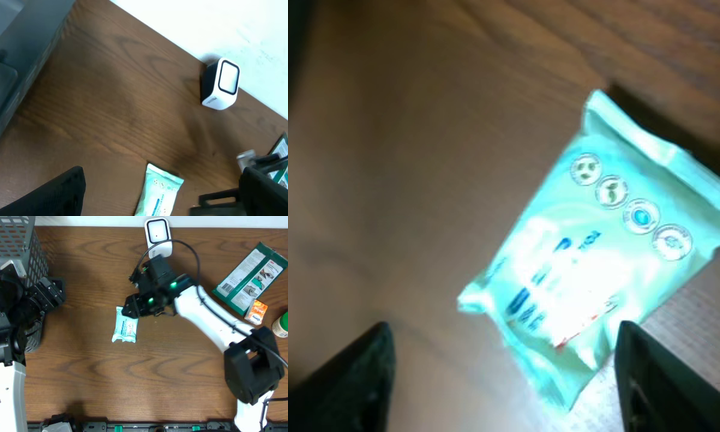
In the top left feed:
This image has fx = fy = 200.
In this picture, how far from the camera is the packet located at (159, 191)? No need to be exact. It's roughly 40 centimeters from the lens.
Work out how far the scanner located at (221, 84) is from the camera's viewpoint. No need to be exact. Close to 49 centimeters.
quick q: pixel (102, 31) farther from cam than pixel (53, 198)? Write 1 for yes and 0 for no. 1
